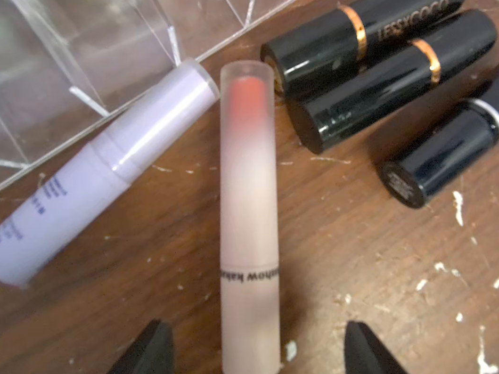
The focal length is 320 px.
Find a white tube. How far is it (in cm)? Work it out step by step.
Location: (101, 171)
Endpoints: (78, 152), (119, 195)
Size in the image = √((119 - 78)² + (195 - 152)²) = 59 px
Actual size ≈ 1.7 cm
Distance = focal length · actual size / size in the image = 320 · 1.7 / 59 = 9.2 cm
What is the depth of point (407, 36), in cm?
12.1
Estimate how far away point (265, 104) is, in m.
0.107
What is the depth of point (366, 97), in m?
0.111
